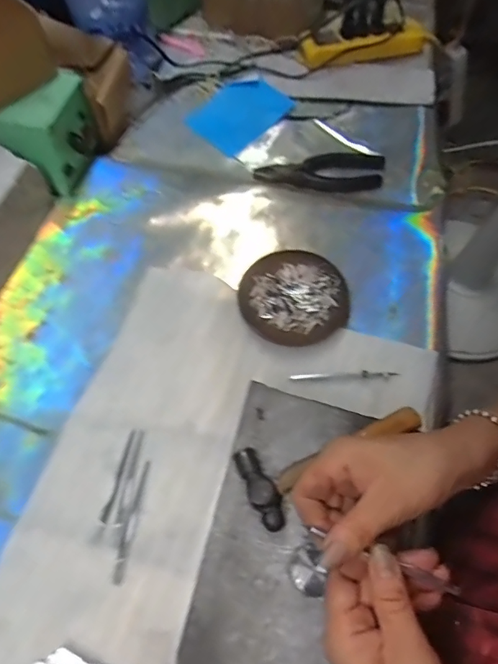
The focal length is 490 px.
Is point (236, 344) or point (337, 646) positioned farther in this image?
point (236, 344)

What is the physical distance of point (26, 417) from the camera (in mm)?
485

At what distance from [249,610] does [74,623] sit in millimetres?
157

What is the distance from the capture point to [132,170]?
620 millimetres

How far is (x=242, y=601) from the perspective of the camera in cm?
36.1

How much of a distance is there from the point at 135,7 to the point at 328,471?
701mm

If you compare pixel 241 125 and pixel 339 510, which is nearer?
pixel 339 510

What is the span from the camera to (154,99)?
0.69m

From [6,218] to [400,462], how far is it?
462 mm

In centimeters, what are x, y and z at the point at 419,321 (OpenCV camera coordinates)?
(18.1, -1.2, 51.7)

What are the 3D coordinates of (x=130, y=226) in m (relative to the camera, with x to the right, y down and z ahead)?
(-0.141, -0.126, 0.583)

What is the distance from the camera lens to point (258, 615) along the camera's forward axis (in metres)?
0.36

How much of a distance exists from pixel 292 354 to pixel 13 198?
339 mm

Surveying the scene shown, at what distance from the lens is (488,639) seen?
31.1 cm

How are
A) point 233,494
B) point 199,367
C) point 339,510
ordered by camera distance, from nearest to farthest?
point 339,510
point 233,494
point 199,367

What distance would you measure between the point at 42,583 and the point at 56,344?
8.95 inches

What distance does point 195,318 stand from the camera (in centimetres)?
51.6

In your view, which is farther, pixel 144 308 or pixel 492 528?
pixel 144 308

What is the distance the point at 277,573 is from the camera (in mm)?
369

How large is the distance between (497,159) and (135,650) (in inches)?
53.74

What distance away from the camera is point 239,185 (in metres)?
0.61

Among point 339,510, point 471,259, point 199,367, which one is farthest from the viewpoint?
point 471,259

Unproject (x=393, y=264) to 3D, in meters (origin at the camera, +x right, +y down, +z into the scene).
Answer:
(0.161, -0.075, 0.546)
